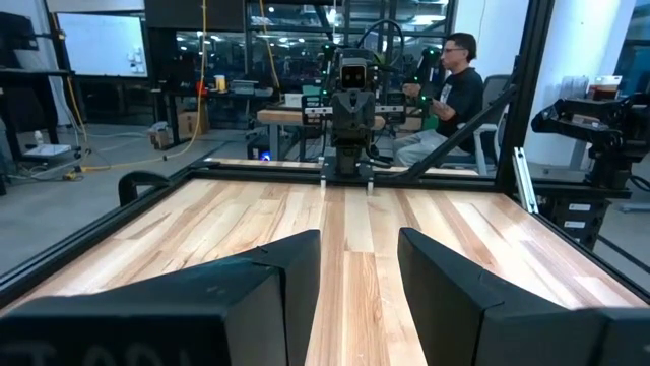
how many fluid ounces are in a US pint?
There are 16 US fluid ounces in a US pint.
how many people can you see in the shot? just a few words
Just one person.
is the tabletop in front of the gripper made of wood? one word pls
Yes
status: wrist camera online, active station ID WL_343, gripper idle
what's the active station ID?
The active station ID is WL_343.
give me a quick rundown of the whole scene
A dark two-jaw gripper points out over an empty, light wooden tabletop with a black frame around it. Black robotic equipment stands at the far edge and on the right, and someone in a dark T-shirt sits behind the table. The background looks like a lab or workshop with desks, cables, glass panels and a whiteboard.
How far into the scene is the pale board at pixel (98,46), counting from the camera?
3.92 meters
